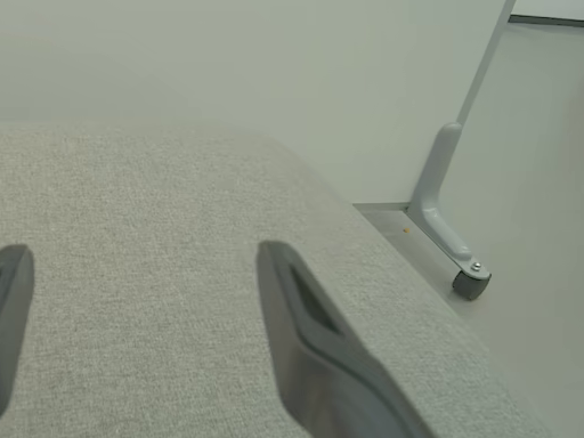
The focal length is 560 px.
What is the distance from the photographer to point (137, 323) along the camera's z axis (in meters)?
0.284

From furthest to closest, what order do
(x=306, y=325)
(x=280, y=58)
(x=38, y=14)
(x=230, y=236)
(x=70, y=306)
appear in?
(x=280, y=58) → (x=38, y=14) → (x=230, y=236) → (x=70, y=306) → (x=306, y=325)

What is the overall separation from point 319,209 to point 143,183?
5.38 inches

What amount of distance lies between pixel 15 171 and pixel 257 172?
19.5cm

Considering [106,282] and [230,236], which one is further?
[230,236]

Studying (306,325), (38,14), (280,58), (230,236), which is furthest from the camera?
(280,58)

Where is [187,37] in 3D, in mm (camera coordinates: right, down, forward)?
(-142, -256, 778)

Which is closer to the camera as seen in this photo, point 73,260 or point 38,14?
point 73,260

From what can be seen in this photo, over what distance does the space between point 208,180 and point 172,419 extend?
225mm

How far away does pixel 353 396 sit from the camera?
8.2 cm

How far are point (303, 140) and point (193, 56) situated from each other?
10.18 inches

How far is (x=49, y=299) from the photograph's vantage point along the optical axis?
0.906 feet

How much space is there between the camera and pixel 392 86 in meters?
0.997

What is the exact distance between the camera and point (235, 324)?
309 millimetres

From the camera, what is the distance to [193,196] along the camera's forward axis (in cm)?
40.8

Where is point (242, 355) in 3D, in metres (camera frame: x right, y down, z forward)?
(-0.025, 0.070, 0.293)

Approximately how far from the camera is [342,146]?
1.028 metres

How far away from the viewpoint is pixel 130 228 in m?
0.351

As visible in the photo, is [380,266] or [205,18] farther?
[205,18]

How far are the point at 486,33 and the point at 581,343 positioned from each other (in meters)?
0.517

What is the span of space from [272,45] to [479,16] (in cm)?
35.4

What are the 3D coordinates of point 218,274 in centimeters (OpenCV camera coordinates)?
(-4.3, 3.3, 34.1)

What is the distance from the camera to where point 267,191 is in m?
0.452
